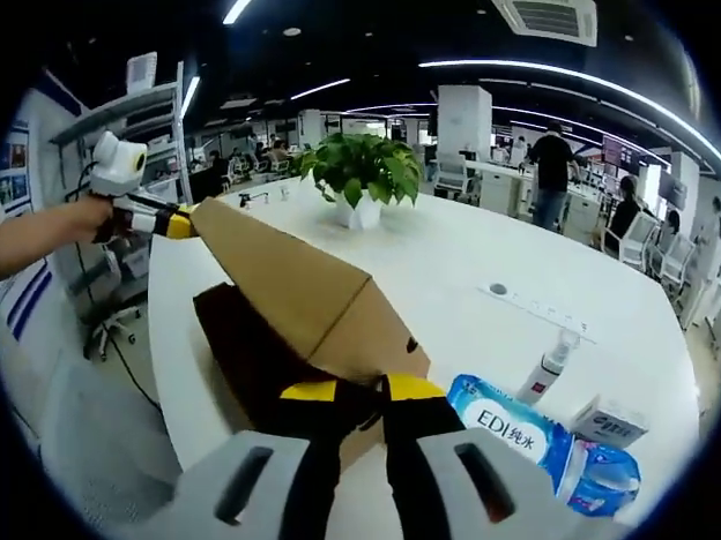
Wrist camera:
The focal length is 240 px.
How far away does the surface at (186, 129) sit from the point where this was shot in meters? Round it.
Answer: 4.3 m
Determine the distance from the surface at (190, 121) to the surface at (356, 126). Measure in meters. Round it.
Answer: 4.6 m
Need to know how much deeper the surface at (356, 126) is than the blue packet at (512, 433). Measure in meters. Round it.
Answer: 5.6 m
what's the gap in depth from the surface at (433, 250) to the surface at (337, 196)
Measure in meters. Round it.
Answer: 0.1 m
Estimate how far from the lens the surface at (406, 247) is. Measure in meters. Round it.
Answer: 0.6 m
